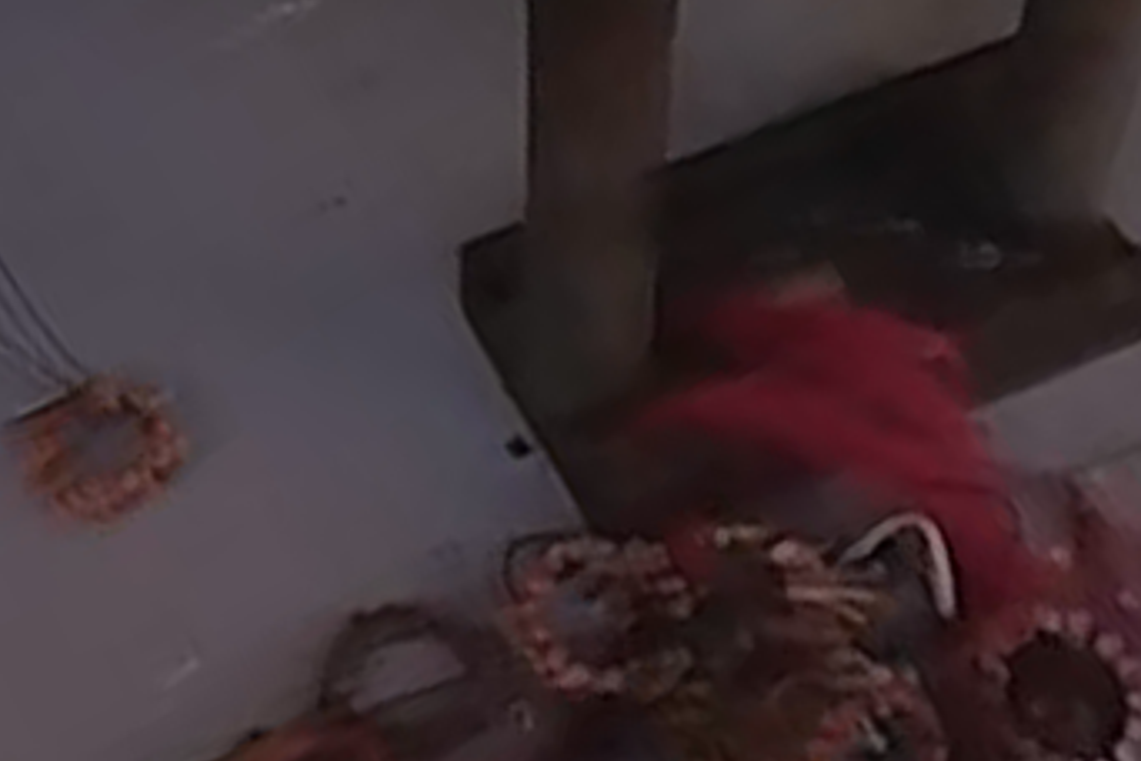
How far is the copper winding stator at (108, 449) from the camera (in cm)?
88.6
